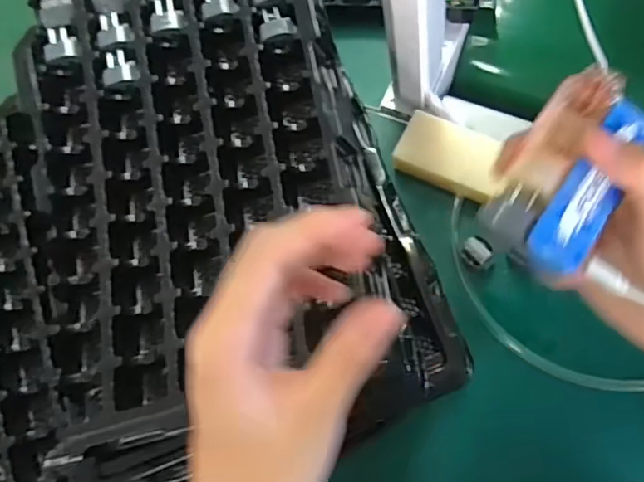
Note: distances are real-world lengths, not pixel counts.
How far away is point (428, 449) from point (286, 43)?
0.32 metres

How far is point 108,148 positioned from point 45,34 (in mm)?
112

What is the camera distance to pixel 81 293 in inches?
16.73

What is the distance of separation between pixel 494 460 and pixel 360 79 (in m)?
0.35

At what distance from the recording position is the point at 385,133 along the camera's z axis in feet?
1.66

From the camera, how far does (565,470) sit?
15.48 inches

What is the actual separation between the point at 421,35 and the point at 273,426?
1.005 ft

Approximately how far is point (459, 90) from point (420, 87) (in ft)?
0.37

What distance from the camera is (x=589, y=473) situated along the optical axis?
38.4 centimetres

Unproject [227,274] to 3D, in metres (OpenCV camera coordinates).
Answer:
(-0.032, 0.012, 0.227)

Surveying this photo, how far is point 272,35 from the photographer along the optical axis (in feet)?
1.38

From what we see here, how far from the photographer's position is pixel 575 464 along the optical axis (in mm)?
391

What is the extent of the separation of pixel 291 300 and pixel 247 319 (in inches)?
2.20

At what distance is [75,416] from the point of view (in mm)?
405

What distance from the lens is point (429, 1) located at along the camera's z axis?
395 millimetres

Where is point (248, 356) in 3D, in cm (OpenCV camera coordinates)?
(-2.4, 4.2, 22.4)

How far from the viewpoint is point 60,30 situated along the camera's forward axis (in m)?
0.47

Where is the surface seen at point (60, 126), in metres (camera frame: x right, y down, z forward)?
(-0.180, -0.085, 0.466)
